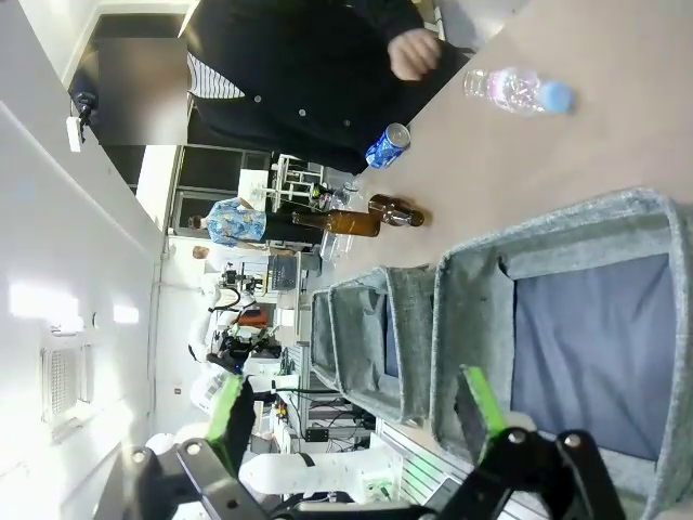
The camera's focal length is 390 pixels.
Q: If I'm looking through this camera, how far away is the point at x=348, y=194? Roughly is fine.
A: around 1.1 meters
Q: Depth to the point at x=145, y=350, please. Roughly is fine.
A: around 4.8 meters
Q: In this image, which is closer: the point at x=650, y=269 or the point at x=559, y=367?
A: the point at x=650, y=269
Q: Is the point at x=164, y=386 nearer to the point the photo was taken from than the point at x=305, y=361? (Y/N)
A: N
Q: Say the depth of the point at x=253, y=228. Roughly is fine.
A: around 4.6 meters
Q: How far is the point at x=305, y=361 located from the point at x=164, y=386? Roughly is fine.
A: around 3.8 meters
